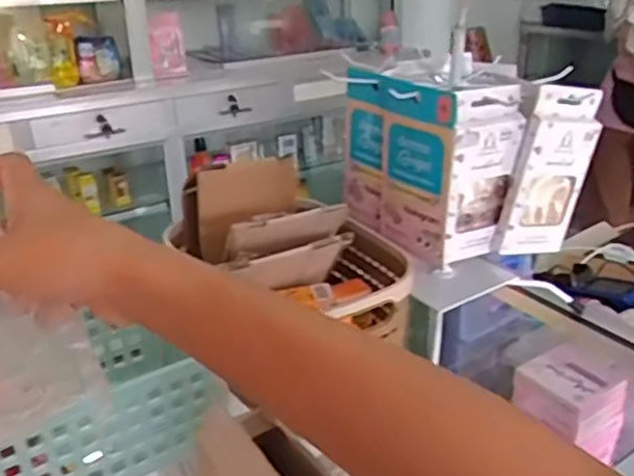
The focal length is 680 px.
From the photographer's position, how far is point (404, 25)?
7.202 feet

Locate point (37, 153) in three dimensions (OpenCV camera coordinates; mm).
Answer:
(-680, -207, 1706)

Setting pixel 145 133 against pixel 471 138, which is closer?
pixel 471 138

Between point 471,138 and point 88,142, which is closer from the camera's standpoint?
point 471,138

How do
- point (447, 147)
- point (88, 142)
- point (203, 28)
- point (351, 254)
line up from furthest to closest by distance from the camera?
point (203, 28) → point (88, 142) → point (351, 254) → point (447, 147)

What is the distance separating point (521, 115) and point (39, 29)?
5.358ft

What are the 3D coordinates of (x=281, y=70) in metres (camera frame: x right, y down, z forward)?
(-0.095, -0.453, 1.857)

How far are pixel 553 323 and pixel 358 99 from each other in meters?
0.292

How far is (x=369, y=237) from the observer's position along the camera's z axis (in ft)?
1.928

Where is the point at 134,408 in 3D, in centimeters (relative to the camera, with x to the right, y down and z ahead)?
(-11.7, 11.0, 44.7)

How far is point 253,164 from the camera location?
592mm

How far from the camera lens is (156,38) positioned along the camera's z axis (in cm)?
198.8

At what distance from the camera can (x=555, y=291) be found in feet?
2.117

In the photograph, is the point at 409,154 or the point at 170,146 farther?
the point at 170,146

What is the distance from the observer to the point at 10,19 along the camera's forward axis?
181.2 centimetres

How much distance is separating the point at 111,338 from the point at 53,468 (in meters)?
0.114

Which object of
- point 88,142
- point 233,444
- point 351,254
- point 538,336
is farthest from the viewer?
point 88,142

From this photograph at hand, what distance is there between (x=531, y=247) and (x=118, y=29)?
1.776 metres

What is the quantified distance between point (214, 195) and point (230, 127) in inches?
56.45

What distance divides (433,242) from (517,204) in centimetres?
7.6

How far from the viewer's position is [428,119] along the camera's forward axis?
523 mm

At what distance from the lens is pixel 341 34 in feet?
7.794

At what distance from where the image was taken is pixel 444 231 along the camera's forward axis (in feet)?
1.787
